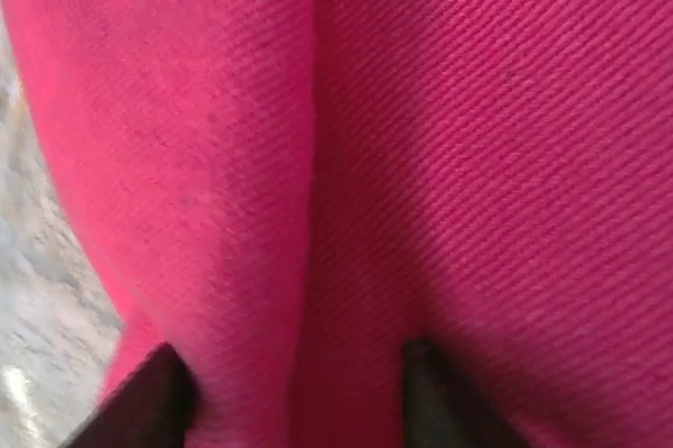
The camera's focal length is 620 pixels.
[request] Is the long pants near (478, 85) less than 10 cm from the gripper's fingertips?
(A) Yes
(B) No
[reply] (A)
